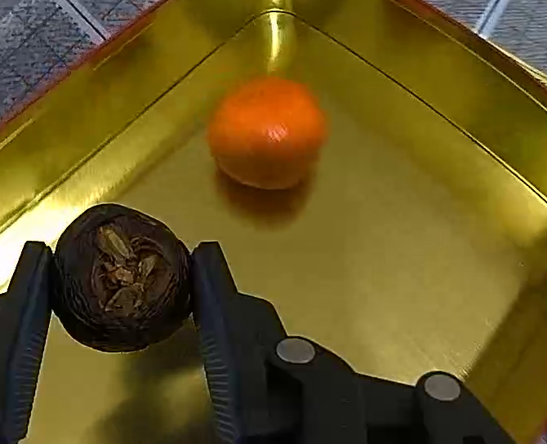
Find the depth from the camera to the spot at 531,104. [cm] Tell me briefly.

15.7 centimetres from the camera.

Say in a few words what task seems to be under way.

Picking or placing fruit

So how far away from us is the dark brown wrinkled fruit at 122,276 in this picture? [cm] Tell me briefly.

I'd say 10.4 centimetres.

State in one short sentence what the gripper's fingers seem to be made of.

They seem to be made of black plastic or rubber.

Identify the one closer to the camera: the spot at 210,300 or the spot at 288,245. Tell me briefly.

The spot at 210,300 is nearer the lens.

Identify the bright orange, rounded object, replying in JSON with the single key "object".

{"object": "small orange citrus fruit, like a mandarin"}

